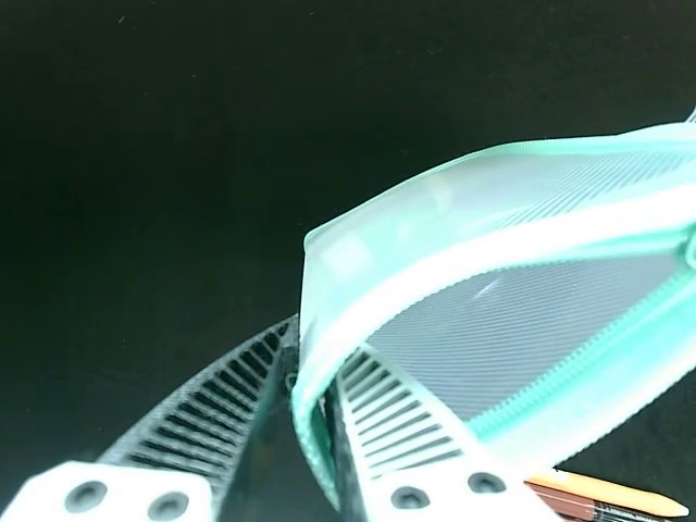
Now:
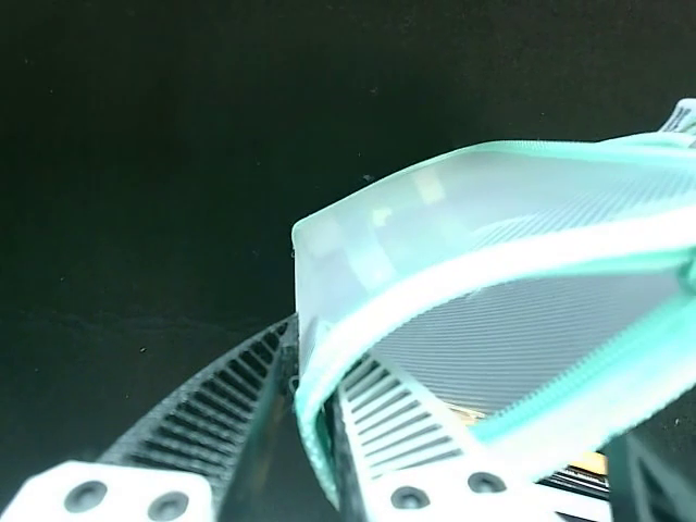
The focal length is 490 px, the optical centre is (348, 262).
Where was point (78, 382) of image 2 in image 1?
hidden
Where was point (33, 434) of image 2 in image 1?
hidden
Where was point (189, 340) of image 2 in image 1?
hidden
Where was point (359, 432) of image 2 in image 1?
on the gripper
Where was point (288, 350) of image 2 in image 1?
on the gripper
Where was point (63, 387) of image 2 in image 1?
hidden
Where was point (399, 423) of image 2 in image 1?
on the gripper
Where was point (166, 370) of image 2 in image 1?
hidden
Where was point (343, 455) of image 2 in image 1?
on the gripper
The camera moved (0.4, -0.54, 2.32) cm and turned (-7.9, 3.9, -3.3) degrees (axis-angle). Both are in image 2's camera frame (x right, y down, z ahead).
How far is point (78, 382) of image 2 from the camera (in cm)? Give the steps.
In image 1: hidden, so can't triangulate
Depth ~ 28.5 cm
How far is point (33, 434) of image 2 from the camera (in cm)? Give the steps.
In image 1: hidden, so can't triangulate
Depth ~ 28.3 cm
